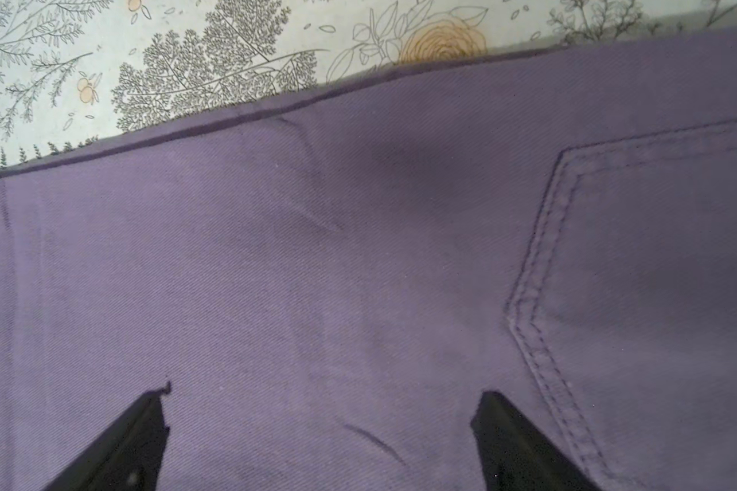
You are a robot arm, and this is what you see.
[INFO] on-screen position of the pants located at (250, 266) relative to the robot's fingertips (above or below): above
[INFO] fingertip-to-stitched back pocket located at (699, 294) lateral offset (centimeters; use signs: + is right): 14.0
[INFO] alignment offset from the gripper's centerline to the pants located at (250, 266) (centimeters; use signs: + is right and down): (-3.7, 3.3)
